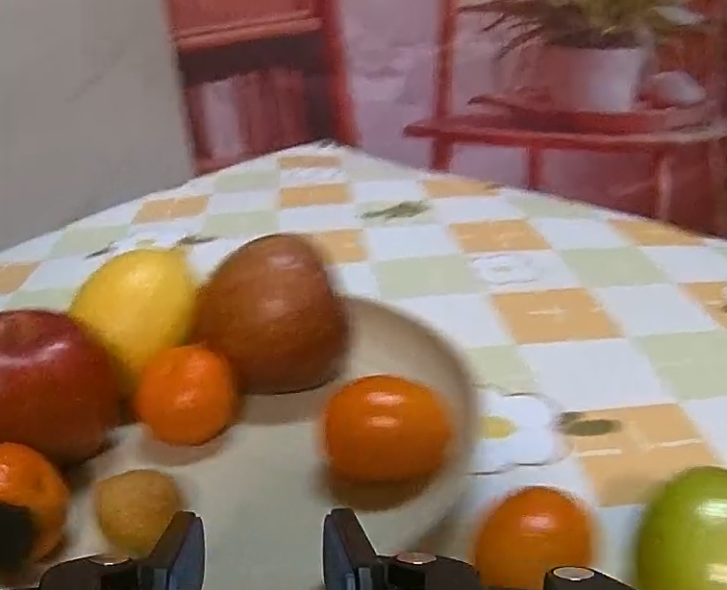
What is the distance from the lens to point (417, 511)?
21.3 centimetres

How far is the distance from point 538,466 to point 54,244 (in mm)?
389

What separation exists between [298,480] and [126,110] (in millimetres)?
1082

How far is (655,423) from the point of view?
260 mm

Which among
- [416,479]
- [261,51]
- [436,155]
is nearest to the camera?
[416,479]

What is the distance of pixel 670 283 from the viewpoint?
1.218 feet

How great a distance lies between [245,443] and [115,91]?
1.059 m

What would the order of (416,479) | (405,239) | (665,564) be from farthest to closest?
(405,239)
(416,479)
(665,564)

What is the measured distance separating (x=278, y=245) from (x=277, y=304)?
0.093ft

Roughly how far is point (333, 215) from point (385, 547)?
321mm

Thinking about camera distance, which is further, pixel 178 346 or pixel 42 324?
pixel 178 346

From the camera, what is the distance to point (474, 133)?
2.966 ft

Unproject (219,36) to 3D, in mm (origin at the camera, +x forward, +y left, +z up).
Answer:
(828, 167, 319)

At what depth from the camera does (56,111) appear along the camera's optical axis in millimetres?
1167

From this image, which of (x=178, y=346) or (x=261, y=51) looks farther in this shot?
(x=261, y=51)

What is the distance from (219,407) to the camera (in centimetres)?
24.7

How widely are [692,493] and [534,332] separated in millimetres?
167

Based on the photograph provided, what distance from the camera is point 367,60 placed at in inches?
33.60

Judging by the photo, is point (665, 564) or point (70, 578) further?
point (665, 564)

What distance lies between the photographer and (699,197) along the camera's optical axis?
0.937 meters

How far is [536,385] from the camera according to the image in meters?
0.289

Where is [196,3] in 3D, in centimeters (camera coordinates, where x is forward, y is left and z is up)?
(81.0, 19.3, 36.0)

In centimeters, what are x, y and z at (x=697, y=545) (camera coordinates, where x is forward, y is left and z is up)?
(15.5, -8.4, -5.8)
